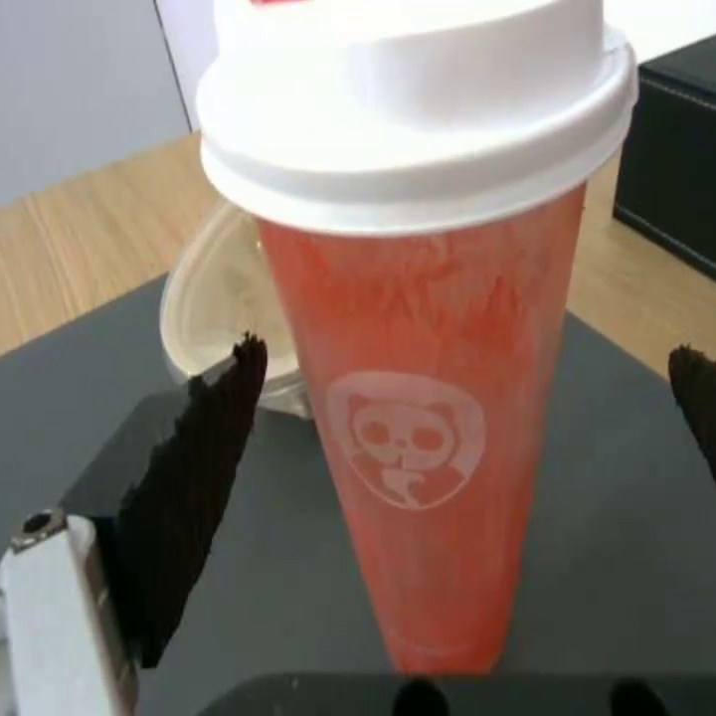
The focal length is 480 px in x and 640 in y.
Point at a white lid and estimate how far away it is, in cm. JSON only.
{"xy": [362, 117], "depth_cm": 6.7}
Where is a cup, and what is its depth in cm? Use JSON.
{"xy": [412, 145], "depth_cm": 6.7}
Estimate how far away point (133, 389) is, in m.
0.308
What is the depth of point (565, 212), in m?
0.088
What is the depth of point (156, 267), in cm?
39.4
